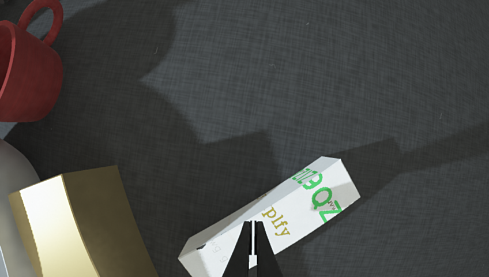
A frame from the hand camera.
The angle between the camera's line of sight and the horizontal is 88°.
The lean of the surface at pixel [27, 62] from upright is 1°.
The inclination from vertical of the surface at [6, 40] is 2°.
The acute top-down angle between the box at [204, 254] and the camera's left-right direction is 32°.
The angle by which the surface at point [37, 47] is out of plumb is 2°.
